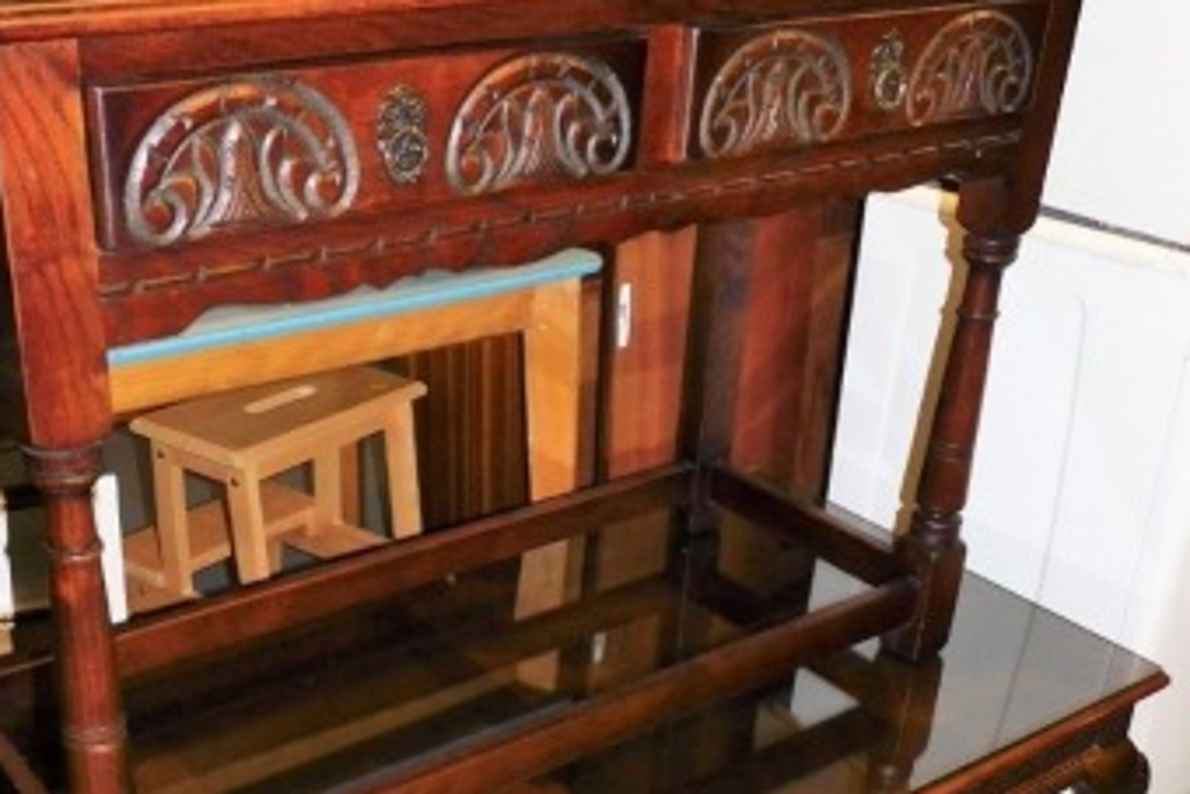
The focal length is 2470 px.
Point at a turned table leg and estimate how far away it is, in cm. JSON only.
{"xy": [953, 452], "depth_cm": 260.3}
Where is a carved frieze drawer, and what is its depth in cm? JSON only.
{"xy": [355, 138], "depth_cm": 192.2}
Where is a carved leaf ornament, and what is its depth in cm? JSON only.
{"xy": [239, 162], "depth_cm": 187.9}
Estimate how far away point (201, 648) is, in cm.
261.4
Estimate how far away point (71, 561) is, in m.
1.99
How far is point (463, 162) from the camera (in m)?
1.99
